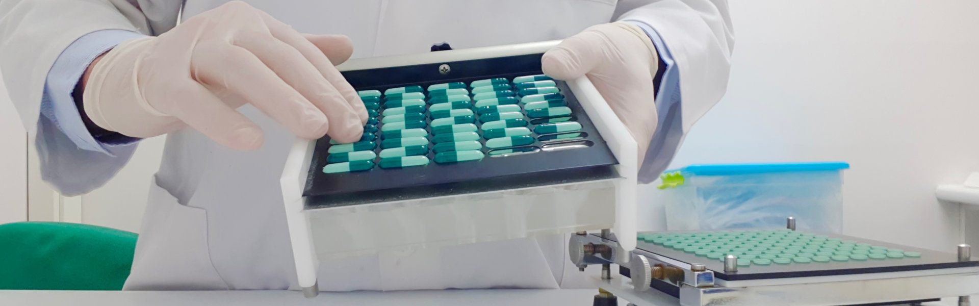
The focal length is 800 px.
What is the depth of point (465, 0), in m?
0.625
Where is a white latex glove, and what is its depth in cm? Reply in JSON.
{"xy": [614, 73], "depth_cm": 50.1}
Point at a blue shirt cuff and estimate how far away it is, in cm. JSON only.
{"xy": [69, 81], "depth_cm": 49.2}
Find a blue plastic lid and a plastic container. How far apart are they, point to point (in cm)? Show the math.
Blue plastic lid: pixel (762, 168), depth ≈ 104.4 cm
Plastic container: pixel (756, 195), depth ≈ 106.1 cm
Difference across the image ≈ 3.7 cm
Depth difference = 106.1 − 104.4 = 1.7 cm
Straight-line distance = √(difference across the image² + depth difference²) = √(3.7² + 1.7²) = 4.1 cm
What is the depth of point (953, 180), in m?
1.261
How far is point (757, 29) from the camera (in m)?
1.226
